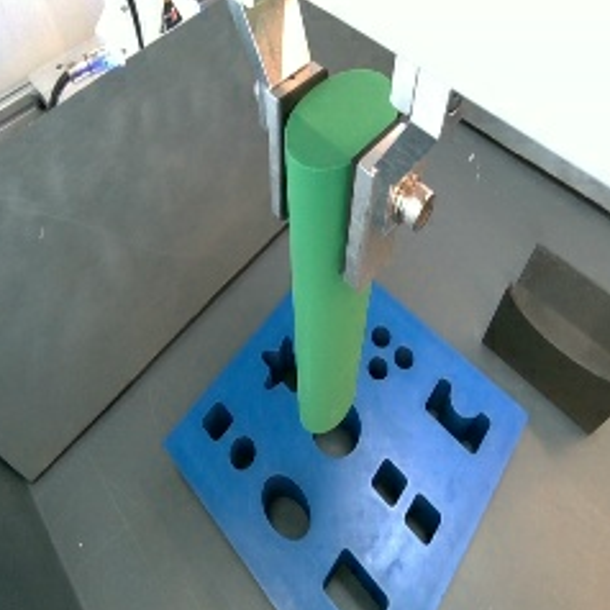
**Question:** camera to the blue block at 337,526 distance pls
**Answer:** 31.6 cm.

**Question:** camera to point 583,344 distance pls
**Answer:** 42.5 cm.

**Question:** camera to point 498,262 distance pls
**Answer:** 48.7 cm.

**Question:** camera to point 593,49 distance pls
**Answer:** 6.1 cm.

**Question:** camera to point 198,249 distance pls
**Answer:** 45.8 cm.

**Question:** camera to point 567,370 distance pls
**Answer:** 37.2 cm.

